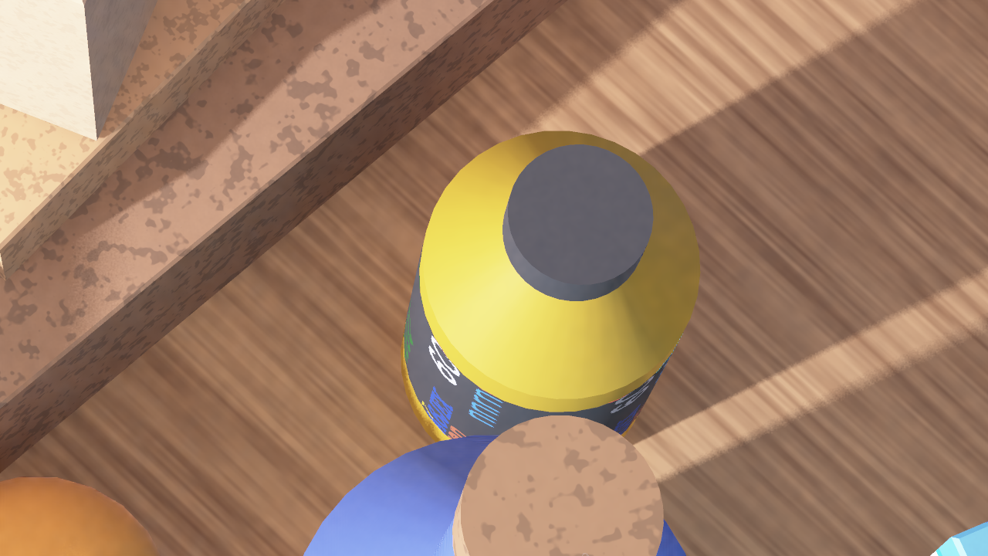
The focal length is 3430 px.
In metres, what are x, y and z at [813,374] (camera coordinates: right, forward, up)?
(0.077, 0.825, -0.023)

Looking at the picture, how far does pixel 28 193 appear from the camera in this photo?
73.5 centimetres

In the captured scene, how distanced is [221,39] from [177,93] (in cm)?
1.6

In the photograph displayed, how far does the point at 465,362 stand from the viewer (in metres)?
0.734

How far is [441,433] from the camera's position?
0.801 metres

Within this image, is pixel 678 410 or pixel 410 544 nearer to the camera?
pixel 410 544

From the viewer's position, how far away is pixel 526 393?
2.395ft

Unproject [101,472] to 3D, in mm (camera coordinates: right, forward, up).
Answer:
(-92, 805, -46)

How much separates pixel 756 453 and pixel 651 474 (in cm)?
31.6

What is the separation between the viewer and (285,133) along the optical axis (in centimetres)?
77.1

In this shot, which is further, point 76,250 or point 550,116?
point 550,116

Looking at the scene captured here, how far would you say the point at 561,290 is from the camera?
704 mm

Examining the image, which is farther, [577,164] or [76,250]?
[76,250]

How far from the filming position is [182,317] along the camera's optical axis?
812 millimetres

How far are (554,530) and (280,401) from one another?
1.037 ft

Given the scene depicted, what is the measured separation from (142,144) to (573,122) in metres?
0.120

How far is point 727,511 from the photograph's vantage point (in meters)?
0.815
